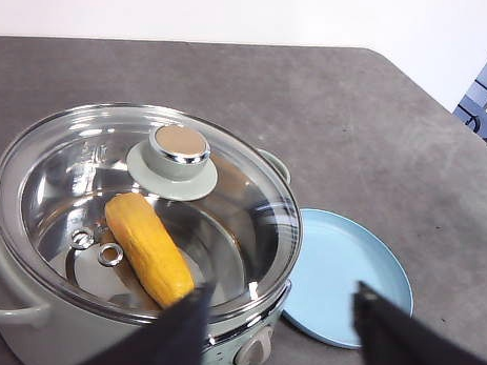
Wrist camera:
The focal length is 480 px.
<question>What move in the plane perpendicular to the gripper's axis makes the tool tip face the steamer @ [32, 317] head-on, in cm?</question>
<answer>15.9 cm left, then 10.4 cm down.</answer>
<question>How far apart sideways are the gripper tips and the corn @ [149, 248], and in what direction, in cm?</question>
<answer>11.5 cm left.</answer>
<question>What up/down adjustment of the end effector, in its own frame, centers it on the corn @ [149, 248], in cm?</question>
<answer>11.3 cm down.</answer>
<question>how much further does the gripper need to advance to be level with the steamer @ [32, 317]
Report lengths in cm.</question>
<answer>14.5 cm.</answer>
